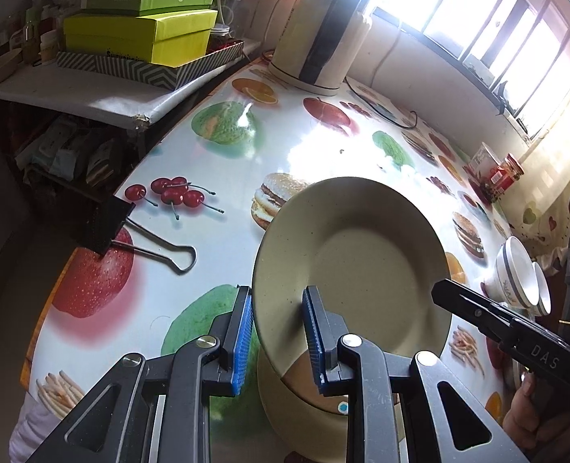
please estimate depth for the point at x=261, y=39
roughly 19.6 inches
please estimate depth for the point at x=262, y=374
roughly 5.3 inches
please estimate depth for the point at x=265, y=208
roughly 8.5 inches
please estimate depth for the point at x=162, y=351
roughly 5.1 inches
please estimate depth for the point at x=304, y=193
roughly 5.5 inches
please estimate depth for the point at x=386, y=193
roughly 6.3 inches
